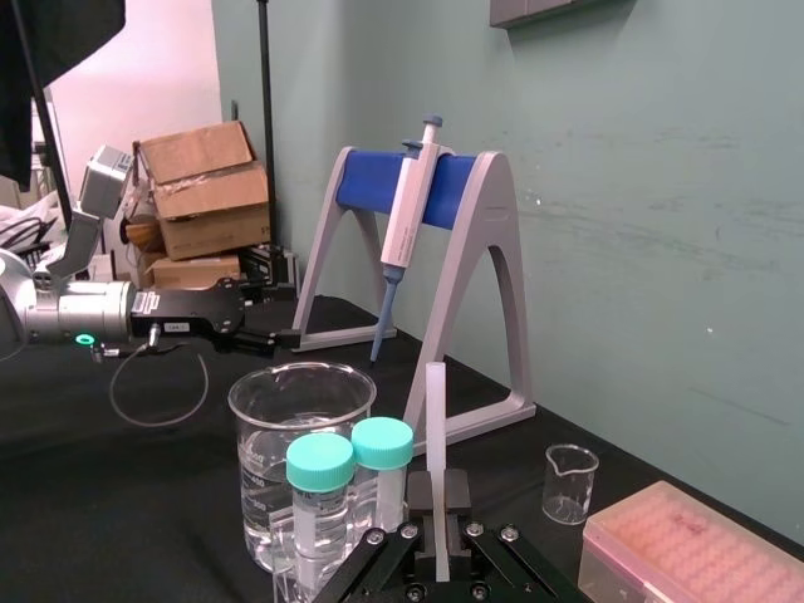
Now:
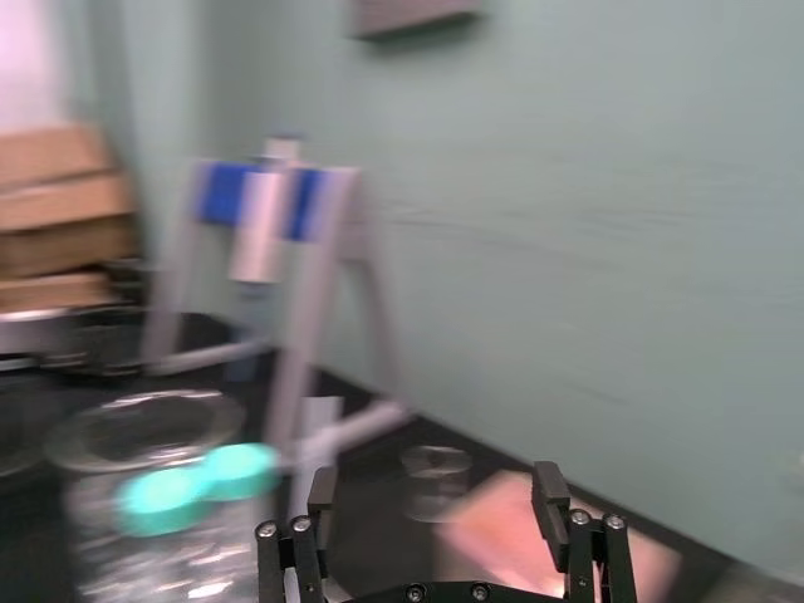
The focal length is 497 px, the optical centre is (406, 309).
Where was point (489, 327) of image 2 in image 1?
[622, 327]
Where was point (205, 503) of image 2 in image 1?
[358, 467]
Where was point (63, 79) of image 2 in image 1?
[218, 83]
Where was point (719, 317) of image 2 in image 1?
out of view
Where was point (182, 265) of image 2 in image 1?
[322, 249]
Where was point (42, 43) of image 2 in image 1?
[204, 52]
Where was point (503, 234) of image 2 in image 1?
[645, 228]
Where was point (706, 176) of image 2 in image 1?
out of view
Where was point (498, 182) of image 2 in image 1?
[643, 172]
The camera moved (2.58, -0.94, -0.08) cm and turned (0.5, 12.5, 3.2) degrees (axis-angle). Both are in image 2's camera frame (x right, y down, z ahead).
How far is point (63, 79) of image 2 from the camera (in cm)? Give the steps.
Match in image 1: (218, 83)
Lens distortion: small
With the camera's turn undone = (218, 83) rotated by (-0.5, -12.5, -3.2) degrees = (67, 77)
Shift in x = 67 - 63 = 4 px, too small to triangulate
Depth by eye ≈ 206.9 cm
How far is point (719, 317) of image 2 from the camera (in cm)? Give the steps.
Match in image 1: out of view, so can't triangulate
Depth by eye ≈ 58.2 cm
